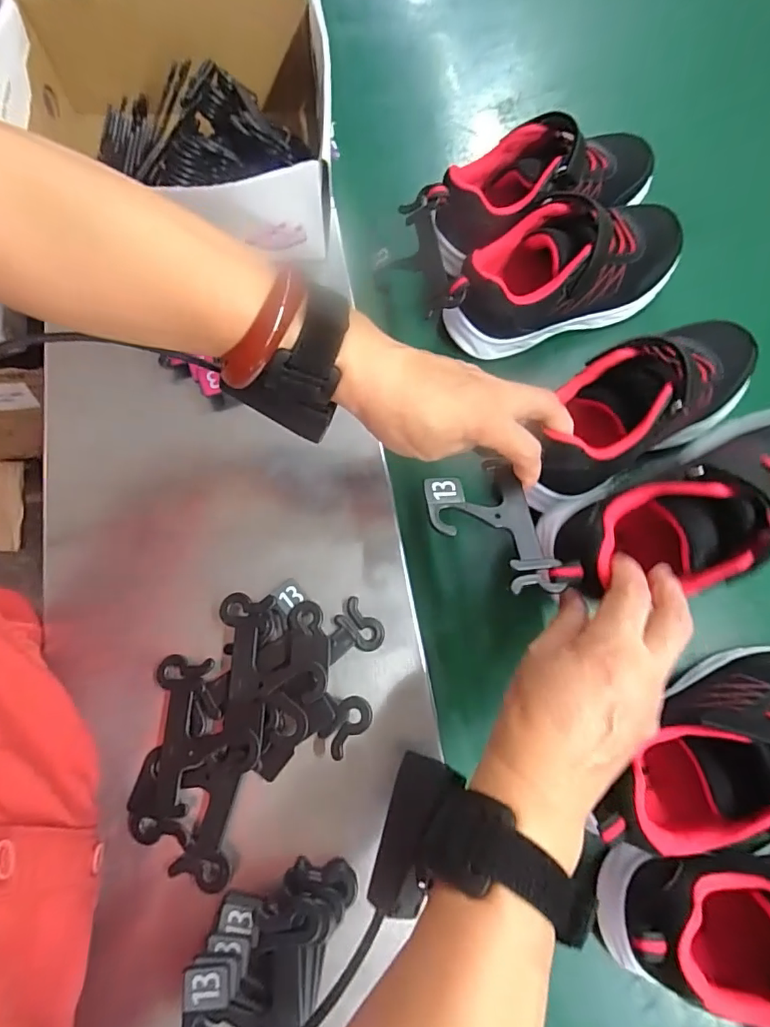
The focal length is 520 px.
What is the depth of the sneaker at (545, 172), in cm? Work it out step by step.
Opposite edges: (433, 231), (648, 144)
Real size parallel to the image plane ≈ 19.7 cm
Size in pixels = √((648 - 433)² + (231 - 144)²) = 232 px
Distance from the camera = focal length · real size / size in pixels = 520 · 19.7 / 232 = 44.2 cm
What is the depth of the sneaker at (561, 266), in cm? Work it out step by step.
Opposite edges: (442, 307), (683, 233)
Real size parallel to the image plane ≈ 20.3 cm
Size in pixels = √((683 - 442)² + (307 - 233)²) = 252 px
Distance from the camera = focal length · real size / size in pixels = 520 · 20.3 / 252 = 41.9 cm
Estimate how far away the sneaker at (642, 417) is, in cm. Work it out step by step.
Opposite edges: (527, 493), (755, 365)
Real size parallel to the image plane ≈ 18.7 cm
Size in pixels = √((755 - 527)² + (493 - 365)²) = 261 px
Distance from the camera = focal length · real size / size in pixels = 520 · 18.7 / 261 = 37.3 cm
